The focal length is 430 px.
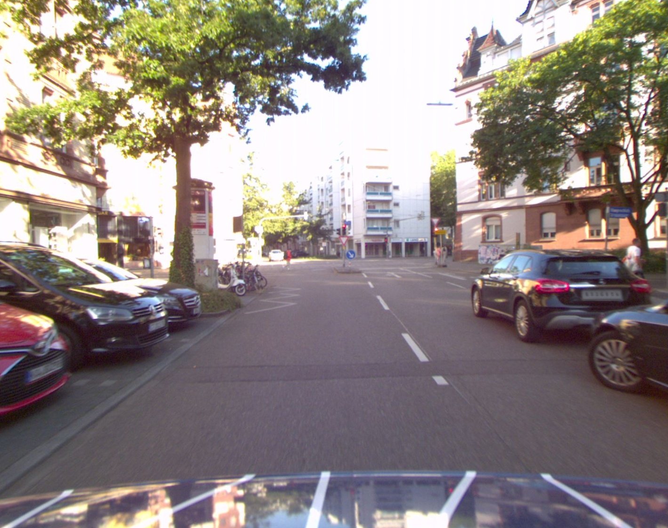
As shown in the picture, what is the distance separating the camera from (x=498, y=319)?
833 centimetres

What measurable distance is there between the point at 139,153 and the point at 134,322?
368 inches

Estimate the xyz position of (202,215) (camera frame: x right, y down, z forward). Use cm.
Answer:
(-490, -185, 1606)

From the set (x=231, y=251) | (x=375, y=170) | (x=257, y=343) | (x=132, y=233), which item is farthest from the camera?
(x=375, y=170)

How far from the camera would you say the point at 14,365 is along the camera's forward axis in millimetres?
3798

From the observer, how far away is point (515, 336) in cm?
727

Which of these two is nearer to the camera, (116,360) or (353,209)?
(116,360)

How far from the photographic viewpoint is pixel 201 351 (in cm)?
742

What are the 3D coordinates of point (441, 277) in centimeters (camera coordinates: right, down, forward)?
(606, 73, 2391)

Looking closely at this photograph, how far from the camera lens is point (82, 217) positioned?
19.2 metres

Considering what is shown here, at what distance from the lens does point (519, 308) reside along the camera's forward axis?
23.9ft

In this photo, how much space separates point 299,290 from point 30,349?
14040 millimetres

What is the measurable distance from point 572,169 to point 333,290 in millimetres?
26052

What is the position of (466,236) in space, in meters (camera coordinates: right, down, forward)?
(12.98, -2.66, 41.68)

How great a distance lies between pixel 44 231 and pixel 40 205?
6.08ft

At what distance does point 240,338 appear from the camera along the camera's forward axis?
841 cm

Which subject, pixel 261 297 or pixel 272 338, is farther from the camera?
pixel 261 297

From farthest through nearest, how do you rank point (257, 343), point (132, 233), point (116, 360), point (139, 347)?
point (132, 233), point (257, 343), point (139, 347), point (116, 360)

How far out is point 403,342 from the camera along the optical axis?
781cm

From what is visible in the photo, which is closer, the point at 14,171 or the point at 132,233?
the point at 14,171

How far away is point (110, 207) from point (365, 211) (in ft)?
127

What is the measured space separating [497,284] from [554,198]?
30.7m

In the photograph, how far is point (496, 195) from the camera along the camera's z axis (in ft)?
146
